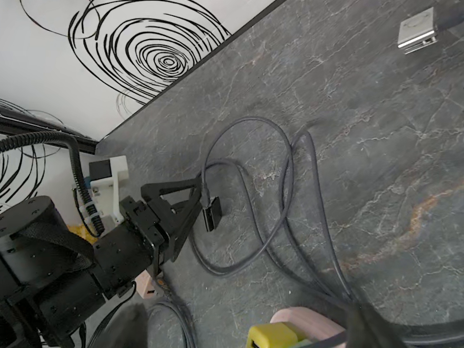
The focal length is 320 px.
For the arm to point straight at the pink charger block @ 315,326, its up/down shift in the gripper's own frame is 6.5 inches down.
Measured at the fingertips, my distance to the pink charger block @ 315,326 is 8.1 inches.
